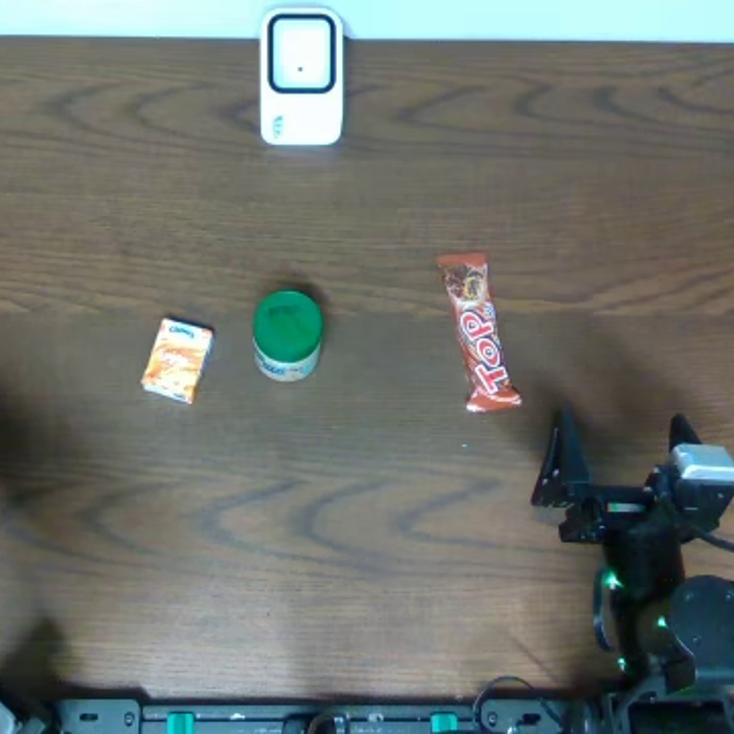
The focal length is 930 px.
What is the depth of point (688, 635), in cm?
58.8
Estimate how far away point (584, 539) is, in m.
0.73
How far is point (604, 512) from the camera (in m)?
0.69
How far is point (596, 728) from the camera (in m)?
0.70
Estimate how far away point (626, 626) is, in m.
0.68
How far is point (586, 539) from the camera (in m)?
0.73
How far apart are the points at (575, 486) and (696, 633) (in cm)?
13.6
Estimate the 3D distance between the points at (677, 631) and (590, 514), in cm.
11.9
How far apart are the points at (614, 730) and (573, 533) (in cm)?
14.5
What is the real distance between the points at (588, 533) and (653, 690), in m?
0.13
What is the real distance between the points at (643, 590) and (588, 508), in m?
0.07
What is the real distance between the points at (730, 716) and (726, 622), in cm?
9.5
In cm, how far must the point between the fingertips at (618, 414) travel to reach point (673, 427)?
4.8
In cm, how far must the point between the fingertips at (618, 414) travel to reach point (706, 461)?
7.4
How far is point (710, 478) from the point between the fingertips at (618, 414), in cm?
8.4
